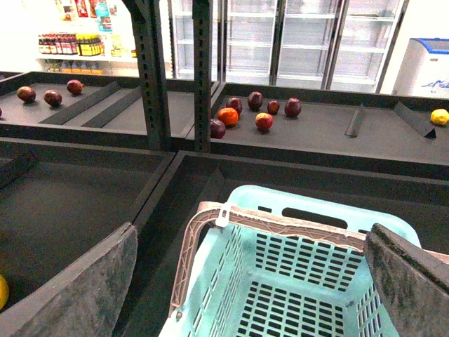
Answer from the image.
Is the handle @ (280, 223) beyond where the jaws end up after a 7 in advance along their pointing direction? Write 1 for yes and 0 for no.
0
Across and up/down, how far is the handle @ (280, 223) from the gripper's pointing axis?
4.4 cm right and 10.1 cm down.
